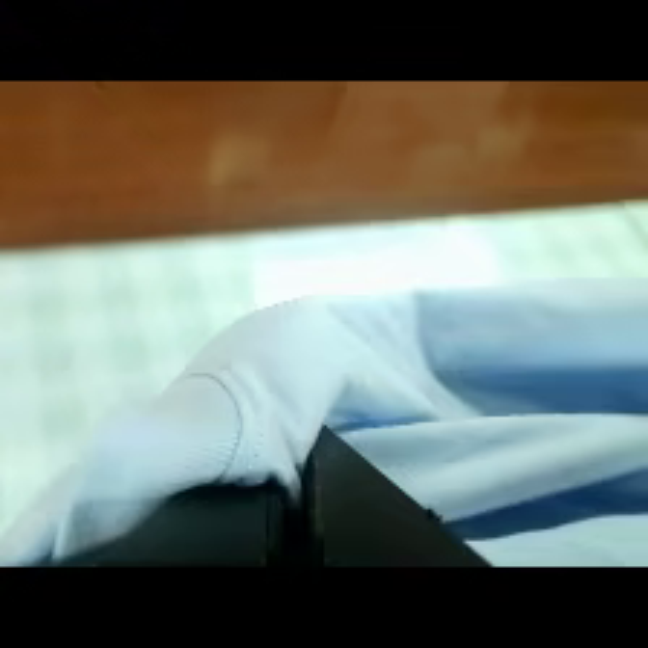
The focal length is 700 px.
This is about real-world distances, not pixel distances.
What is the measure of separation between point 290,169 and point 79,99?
27.1cm

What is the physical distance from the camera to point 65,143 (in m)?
0.837

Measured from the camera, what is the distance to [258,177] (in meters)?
0.898

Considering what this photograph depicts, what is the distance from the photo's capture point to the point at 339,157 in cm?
93.3

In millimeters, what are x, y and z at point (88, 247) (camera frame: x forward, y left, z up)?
(795, 245, 101)

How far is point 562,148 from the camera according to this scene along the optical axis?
102.4 centimetres

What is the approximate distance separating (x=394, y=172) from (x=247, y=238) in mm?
242

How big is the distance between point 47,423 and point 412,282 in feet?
1.507

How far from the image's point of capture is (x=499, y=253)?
931mm

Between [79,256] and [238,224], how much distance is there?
0.642 feet

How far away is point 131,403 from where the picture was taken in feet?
2.275

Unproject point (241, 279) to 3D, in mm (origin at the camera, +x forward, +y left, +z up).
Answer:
(818, 71, 66)

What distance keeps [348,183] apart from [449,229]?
150mm

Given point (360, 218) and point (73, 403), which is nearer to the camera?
point (73, 403)

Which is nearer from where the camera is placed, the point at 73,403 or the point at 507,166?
the point at 73,403

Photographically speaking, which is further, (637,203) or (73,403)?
(637,203)

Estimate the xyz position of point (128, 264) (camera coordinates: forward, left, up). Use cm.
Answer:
(79.4, 19.8, 8.1)

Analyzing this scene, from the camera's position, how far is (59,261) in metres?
0.775

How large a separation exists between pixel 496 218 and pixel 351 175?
8.40 inches

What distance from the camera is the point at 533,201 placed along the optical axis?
1.006 metres

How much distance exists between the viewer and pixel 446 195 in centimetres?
97.3
